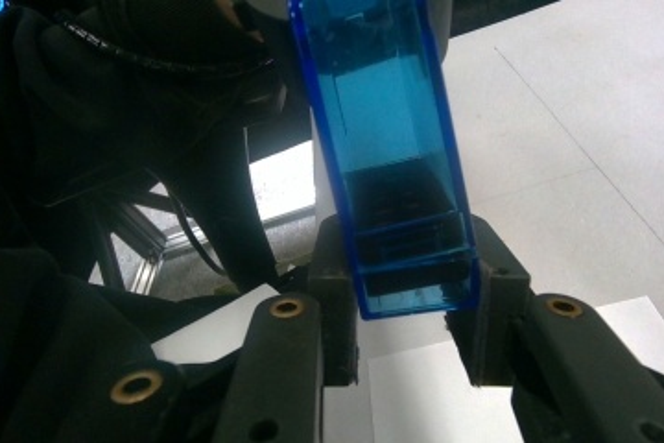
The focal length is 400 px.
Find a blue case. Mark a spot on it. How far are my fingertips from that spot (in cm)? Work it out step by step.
Where the fingertips would meet: pixel (395, 251), depth ≈ 11.2 cm
Blue case: pixel (390, 155), depth ≈ 8.0 cm
Ahead = object depth - fingertip depth = 8.0 - 11.2 = -3.2 cm
Right of the fingertips ≈ -0.4 cm
Down from the fingertips ≈ -2.1 cm
Straight-line distance = √(ahead² + right² + down²) = √((-3.2)² + (-0.4)² + (-2.1)²) = 3.8 cm
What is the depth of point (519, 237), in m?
0.244
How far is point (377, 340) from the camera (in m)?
0.228
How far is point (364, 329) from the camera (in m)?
0.236
